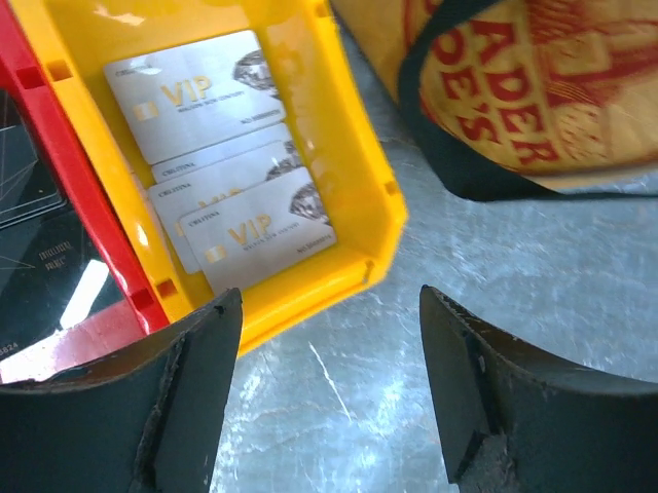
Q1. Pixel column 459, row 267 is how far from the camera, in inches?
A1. 12.3in

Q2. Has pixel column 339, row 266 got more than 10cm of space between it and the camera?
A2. Yes

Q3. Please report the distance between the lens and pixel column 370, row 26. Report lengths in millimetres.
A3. 247mm

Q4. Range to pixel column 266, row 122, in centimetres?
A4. 24.3cm

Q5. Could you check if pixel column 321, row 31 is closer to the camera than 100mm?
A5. No

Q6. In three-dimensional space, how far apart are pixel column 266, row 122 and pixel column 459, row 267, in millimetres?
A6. 179mm

